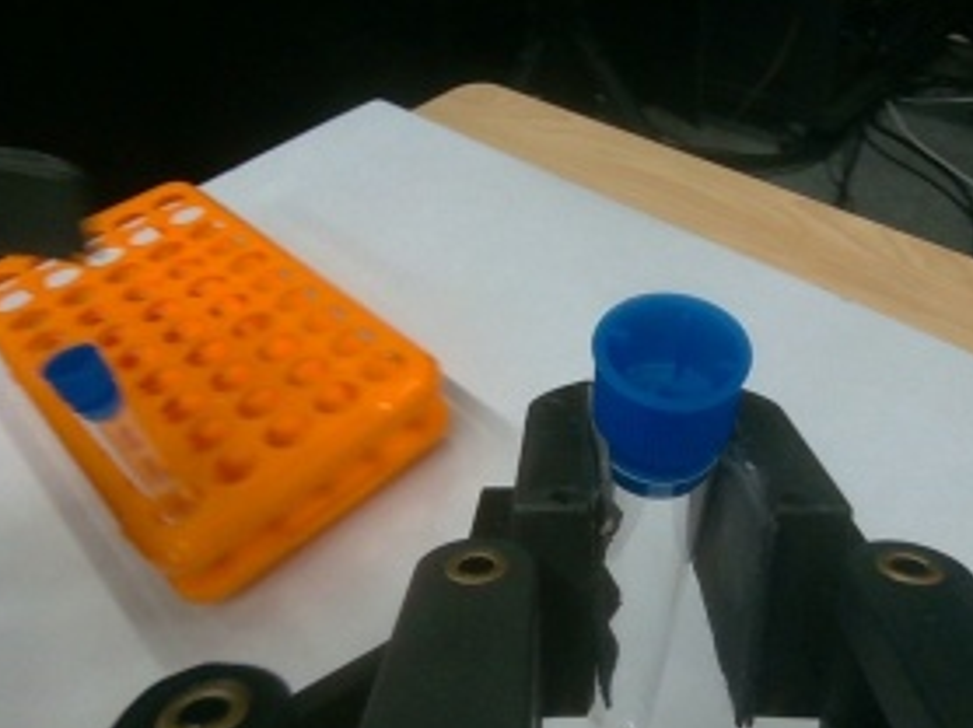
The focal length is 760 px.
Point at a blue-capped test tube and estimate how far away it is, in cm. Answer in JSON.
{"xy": [75, 372], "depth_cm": 21.2}
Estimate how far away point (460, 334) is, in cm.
38.7
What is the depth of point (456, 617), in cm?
6.4
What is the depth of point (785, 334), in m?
0.36
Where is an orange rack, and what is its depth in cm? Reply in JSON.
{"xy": [281, 400], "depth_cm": 29.6}
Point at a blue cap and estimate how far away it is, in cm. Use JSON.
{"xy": [673, 355], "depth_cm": 8.3}
